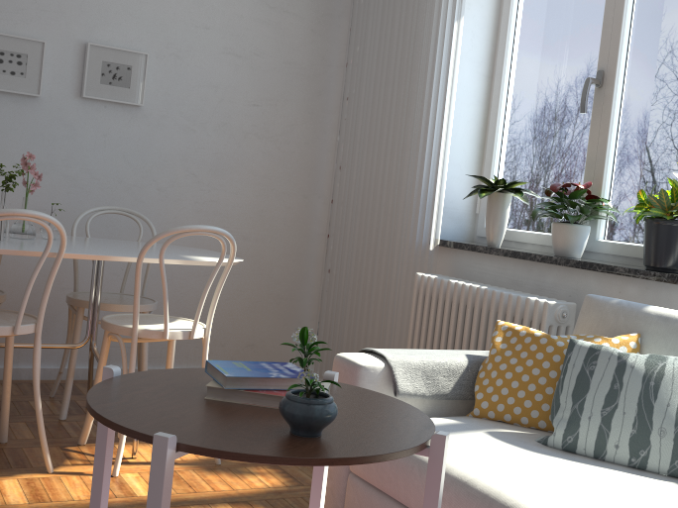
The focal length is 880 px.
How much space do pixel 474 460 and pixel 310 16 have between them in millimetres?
3376

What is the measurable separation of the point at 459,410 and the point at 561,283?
95cm

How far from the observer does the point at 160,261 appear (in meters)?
3.12

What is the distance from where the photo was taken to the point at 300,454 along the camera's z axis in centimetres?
130

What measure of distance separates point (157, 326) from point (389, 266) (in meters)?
1.45

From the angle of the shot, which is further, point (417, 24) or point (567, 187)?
point (417, 24)

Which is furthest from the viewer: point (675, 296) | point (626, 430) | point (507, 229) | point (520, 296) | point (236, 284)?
point (236, 284)

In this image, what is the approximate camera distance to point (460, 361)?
2724 mm

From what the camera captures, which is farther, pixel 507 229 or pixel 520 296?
pixel 507 229

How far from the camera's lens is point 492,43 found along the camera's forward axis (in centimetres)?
424

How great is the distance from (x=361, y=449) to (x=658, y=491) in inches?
40.0

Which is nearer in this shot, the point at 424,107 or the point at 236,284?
the point at 424,107

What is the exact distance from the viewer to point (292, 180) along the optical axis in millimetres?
5019

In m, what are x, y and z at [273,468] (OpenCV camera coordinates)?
(-0.26, 0.83, 3.41)

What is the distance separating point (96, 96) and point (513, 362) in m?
2.71

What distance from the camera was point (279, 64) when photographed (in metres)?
4.90

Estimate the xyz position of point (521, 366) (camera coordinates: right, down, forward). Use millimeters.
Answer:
(543, 336, 2624)

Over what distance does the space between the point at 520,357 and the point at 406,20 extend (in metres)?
2.29

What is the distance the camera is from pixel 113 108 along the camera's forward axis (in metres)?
4.48

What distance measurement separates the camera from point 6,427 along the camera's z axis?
3.33 metres

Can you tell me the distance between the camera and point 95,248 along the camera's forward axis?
11.2 feet

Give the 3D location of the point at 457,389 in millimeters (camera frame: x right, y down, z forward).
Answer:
(360, 413, 2687)

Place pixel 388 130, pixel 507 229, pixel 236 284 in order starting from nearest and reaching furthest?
1. pixel 507 229
2. pixel 388 130
3. pixel 236 284
